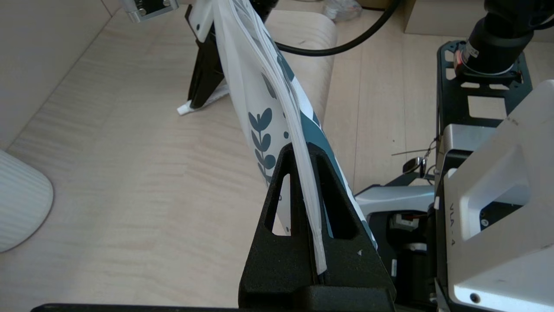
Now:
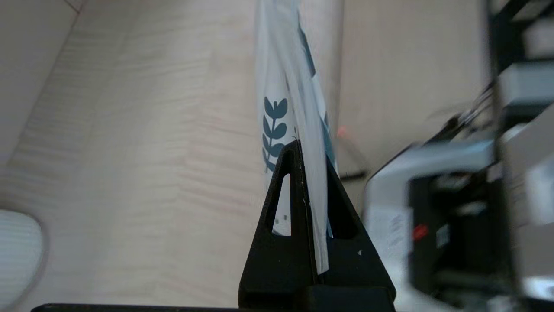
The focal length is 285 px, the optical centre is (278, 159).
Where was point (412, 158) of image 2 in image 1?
[375, 195]
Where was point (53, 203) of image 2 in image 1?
[65, 167]
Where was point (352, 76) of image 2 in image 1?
[330, 119]
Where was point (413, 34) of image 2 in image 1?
[386, 92]
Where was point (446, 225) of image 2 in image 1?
[395, 260]
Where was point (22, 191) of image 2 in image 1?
[35, 154]
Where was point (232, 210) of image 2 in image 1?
[231, 188]
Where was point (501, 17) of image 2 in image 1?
[452, 82]
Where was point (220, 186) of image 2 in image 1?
[223, 169]
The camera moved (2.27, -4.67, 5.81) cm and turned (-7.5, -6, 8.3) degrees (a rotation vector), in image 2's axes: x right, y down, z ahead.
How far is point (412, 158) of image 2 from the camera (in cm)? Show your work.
In image 1: (375, 195)
Lens distortion: small
Without the rotation = (375, 195) rotated by (7.5, 6, -8.3) degrees = (411, 141)
Disparity in y = 141 − 158 = -17 px
Pixels from centre = 141 − 159 = -18 px
Depth = (focal length × move down − pixels from centre × move ahead) / disparity = (285 × (-4.67) − (-18) × 5.81) / (-17) = (-1330.95 − (-104.58)) / (-17) = -1226.37 / (-17) = 72.1 cm
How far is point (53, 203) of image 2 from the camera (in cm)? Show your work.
In image 1: (65, 167)
Lens distortion: small
Without the rotation = (65, 167) rotated by (7.5, 6, -8.3) degrees = (109, 157)
Disparity in x = 109 − 53 = 56 px
Pixels from centre = 109 − 278 = -169 px
Depth = (focal length × move right − pixels from centre × move ahead) / disparity = (285 × 2.27 − (-169) × 5.81) / 56 = (646.95 − (-981.89)) / 56 = 1628.84 / 56 = 29.1 cm
